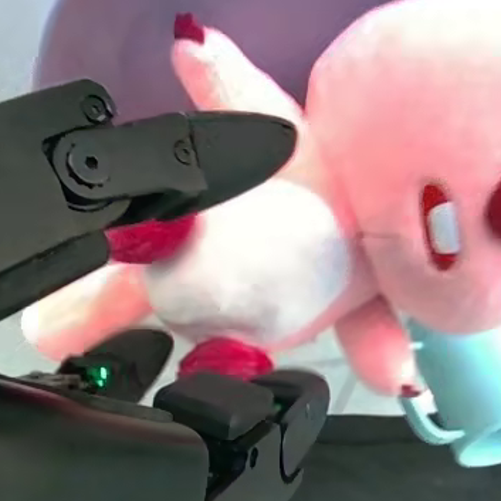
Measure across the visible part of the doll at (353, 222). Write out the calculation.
Actual size ~ 12.4 cm
Edge pixels: (330, 44), (376, 388)
Apparent size = sqrt((376 - 330)**2 + (388 - 44)**2) = 347 px
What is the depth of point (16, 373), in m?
0.36
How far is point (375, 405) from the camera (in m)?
0.50
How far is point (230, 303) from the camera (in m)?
0.18
